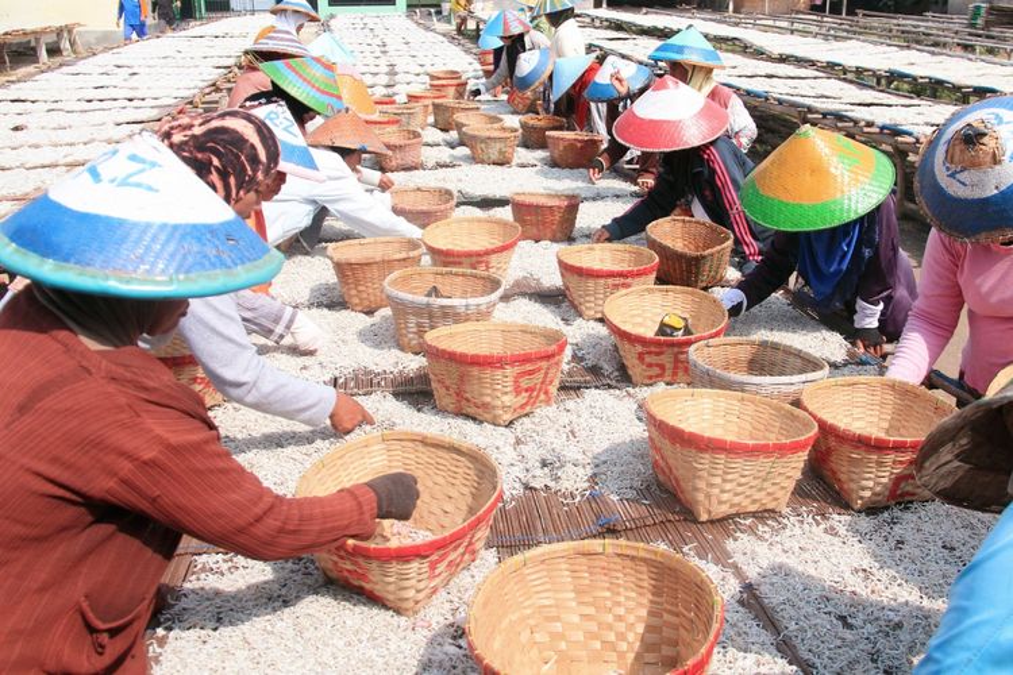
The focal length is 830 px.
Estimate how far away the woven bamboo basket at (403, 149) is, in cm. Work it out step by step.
Opposite edges: (400, 127), (400, 171)
Physical span ~ 30.9 cm
Span in the image = 171 - 127 = 44 px
Depth = focal length * physical span / span in the image = 830 * 30.9 / 44 = 582.9 cm
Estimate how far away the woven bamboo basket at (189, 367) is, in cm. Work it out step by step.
Opposite edges: (164, 342), (224, 402)
Physical span ~ 26.6 cm
Span in the image = sqrt((224 - 164)**2 + (402 - 342)**2) = 85 px
Depth = focal length * physical span / span in the image = 830 * 26.6 / 85 = 259.7 cm
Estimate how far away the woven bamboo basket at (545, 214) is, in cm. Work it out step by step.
Opposite edges: (509, 204), (580, 204)
Physical span ~ 36.7 cm
Span in the image = 580 - 509 = 71 px
Depth = focal length * physical span / span in the image = 830 * 36.7 / 71 = 429.0 cm
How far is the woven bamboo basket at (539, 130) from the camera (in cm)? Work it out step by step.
Opposite edges: (520, 127), (567, 127)
Physical span ~ 36.8 cm
Span in the image = 567 - 520 = 47 px
Depth = focal length * physical span / span in the image = 830 * 36.8 / 47 = 649.9 cm
